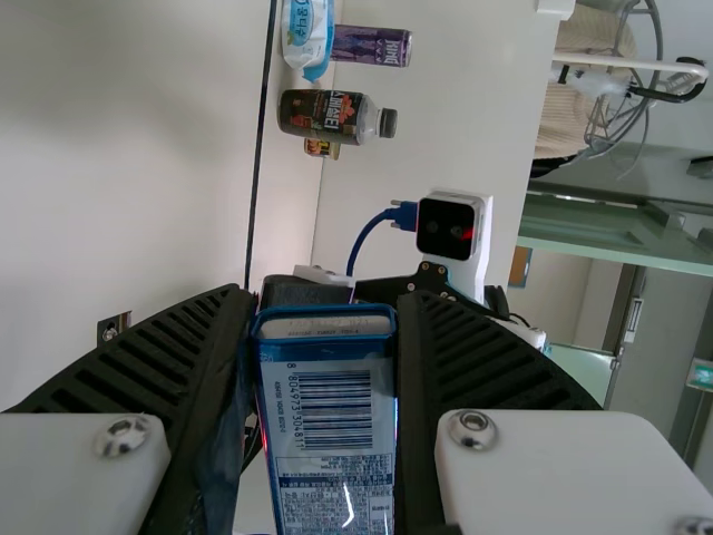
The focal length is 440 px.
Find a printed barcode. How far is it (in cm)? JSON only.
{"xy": [335, 398], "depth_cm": 11.2}
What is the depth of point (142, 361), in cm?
8.9
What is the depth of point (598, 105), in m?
1.134
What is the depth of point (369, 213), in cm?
83.6
